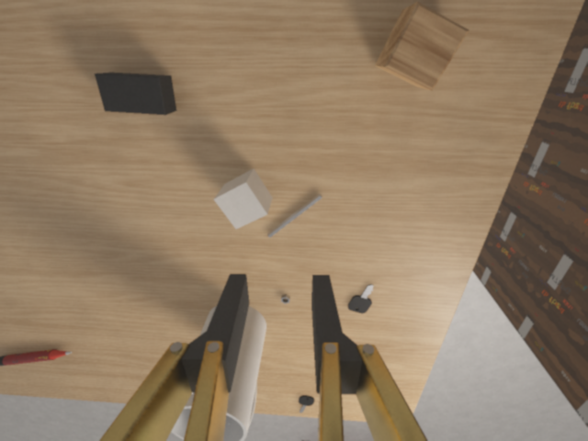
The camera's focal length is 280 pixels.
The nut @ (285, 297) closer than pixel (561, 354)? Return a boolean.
True
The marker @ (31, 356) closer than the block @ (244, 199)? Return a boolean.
False
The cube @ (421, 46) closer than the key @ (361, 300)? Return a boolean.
True
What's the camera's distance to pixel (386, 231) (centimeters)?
26.8 cm.
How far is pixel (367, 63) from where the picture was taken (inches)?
7.9 in.
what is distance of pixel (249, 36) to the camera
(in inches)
7.7 in.
